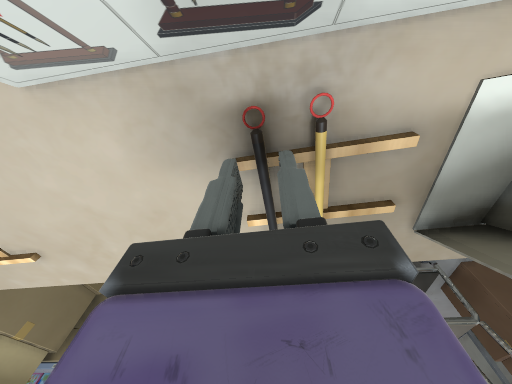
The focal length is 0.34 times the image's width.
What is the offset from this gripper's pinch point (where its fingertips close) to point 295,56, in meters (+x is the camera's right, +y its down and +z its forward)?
(0.030, -0.095, 0.005)

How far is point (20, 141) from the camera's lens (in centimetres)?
21.1

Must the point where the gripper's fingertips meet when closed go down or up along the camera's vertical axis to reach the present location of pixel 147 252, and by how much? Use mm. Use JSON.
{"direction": "down", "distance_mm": 40}

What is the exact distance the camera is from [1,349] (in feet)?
2.901

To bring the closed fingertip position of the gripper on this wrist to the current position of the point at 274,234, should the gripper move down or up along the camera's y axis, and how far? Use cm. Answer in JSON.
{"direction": "down", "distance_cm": 3.3}

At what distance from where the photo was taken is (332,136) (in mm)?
197

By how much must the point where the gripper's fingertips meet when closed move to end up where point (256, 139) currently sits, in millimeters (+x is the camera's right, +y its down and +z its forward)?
(-2, -31, 24)

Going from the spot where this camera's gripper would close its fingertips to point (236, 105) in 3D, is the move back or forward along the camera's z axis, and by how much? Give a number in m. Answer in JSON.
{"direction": "forward", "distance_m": 0.029}

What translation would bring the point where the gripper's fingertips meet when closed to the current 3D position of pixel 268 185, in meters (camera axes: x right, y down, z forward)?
(0.011, 0.010, 0.056)

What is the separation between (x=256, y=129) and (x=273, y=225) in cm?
12.5

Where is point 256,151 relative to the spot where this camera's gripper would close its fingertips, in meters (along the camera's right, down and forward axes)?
(-0.002, -0.022, 0.032)

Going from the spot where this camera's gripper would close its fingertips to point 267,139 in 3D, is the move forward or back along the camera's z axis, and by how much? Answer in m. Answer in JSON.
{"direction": "forward", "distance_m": 0.049}

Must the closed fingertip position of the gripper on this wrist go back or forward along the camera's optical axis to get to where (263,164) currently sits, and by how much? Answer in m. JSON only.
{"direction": "forward", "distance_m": 0.040}

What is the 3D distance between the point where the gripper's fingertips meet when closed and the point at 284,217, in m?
0.072

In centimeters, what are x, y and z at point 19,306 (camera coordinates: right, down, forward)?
(-118.3, 57.3, 94.5)

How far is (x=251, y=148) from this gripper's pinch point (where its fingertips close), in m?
0.063

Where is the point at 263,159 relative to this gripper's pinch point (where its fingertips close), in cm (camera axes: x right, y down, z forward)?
(0.5, -1.5, 3.7)

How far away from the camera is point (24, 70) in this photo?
150mm
